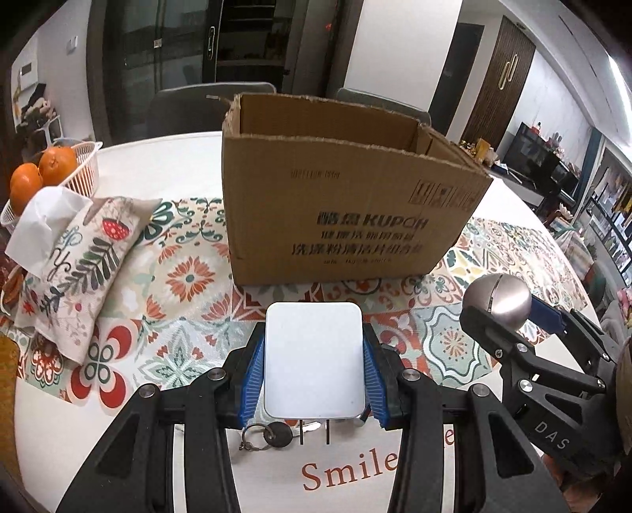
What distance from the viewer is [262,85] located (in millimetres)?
485

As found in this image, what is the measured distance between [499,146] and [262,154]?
339.3 centimetres

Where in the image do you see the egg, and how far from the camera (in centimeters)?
(498,302), 11.4 centimeters

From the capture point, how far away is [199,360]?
0.178 meters

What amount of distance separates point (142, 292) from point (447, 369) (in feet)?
1.060

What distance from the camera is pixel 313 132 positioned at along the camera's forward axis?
0.817 ft

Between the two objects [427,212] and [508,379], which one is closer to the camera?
[508,379]

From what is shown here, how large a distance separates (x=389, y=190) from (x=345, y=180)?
35 mm

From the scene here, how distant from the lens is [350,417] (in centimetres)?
9.1

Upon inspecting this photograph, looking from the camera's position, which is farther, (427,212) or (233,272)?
(233,272)

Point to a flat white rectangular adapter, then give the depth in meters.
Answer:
[314,359], 0.097 meters

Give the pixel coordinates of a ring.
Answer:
(272,434)

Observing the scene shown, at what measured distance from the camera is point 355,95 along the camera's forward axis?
2.060ft

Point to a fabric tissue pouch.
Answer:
(75, 268)

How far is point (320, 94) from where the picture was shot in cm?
121.1

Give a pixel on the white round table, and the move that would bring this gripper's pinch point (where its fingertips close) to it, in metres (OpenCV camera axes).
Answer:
[158,158], offset (-0.311, -0.256, 0.249)

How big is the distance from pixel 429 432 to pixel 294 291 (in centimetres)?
19.8

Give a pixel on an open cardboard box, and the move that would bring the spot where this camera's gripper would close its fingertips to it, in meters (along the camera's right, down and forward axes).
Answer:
(348, 205), offset (0.025, -0.079, 0.037)

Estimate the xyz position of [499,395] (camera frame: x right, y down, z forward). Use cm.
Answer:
(21.2, 14.5, 18.7)

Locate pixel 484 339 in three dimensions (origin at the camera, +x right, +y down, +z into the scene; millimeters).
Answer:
(95, 40, 106)

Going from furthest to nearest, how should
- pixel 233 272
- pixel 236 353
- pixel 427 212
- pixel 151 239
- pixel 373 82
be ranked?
pixel 373 82 > pixel 151 239 > pixel 233 272 > pixel 427 212 > pixel 236 353

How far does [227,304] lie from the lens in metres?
0.217

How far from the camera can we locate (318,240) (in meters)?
0.191
